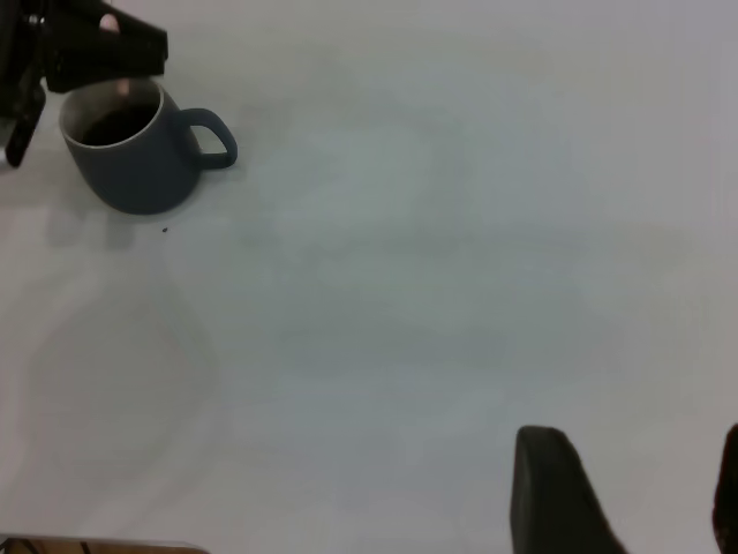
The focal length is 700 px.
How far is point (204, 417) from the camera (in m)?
0.51
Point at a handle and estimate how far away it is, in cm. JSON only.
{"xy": [196, 115], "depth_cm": 58.6}
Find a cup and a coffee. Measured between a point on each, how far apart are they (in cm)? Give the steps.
Cup: at (142, 173), depth ~ 55.7 cm
Coffee: at (119, 126), depth ~ 58.7 cm
Gap in the image plane ~ 5.2 cm
Depth gap = 58.7 - 55.7 = 3.0 cm
Total distance = sqrt(gap in the image plane**2 + depth gap**2) = sqrt(5.2**2 + 3.0**2) = 6.0 cm
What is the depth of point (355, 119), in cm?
64.1
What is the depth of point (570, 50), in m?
0.67
